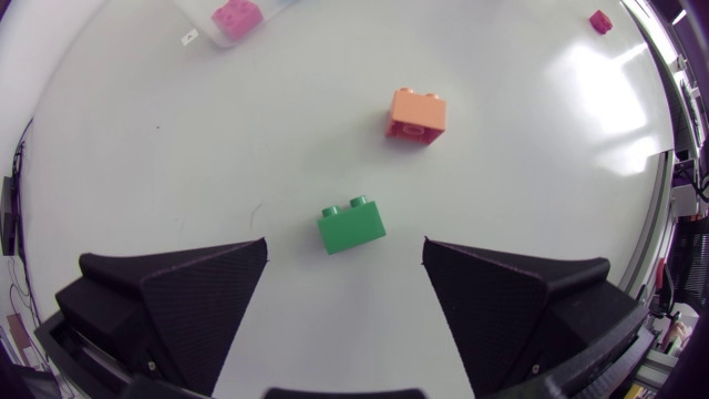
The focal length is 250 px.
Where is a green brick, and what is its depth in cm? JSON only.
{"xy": [353, 225], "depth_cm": 12.5}
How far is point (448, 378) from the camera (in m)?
0.137
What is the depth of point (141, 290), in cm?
3.5
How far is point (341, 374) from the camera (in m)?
0.142
